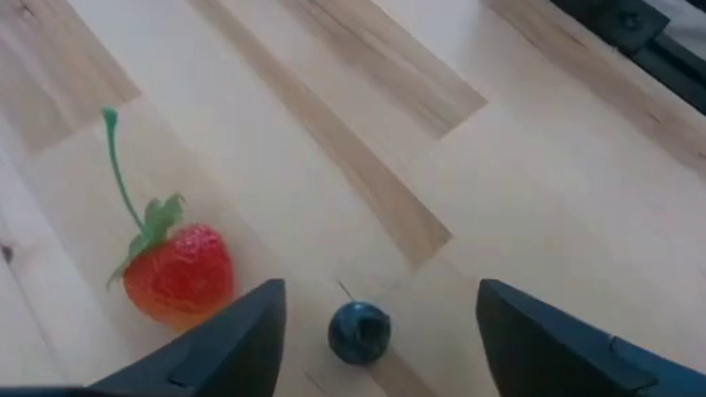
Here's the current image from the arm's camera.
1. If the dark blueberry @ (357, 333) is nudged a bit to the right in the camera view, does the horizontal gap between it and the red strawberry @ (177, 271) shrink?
No.
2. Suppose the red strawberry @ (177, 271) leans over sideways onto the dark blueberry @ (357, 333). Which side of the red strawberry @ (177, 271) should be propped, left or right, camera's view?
Right.
